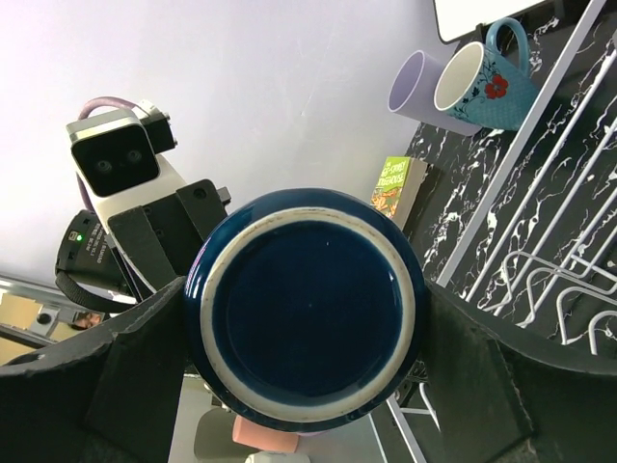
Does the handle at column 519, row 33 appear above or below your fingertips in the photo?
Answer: above
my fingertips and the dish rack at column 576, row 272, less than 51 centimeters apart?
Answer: yes
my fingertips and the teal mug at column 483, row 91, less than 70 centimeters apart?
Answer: yes
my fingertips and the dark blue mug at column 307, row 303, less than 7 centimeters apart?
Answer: yes
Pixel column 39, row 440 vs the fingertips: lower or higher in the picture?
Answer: lower
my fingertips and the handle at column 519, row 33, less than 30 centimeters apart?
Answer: no
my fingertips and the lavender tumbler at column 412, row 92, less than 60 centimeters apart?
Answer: yes
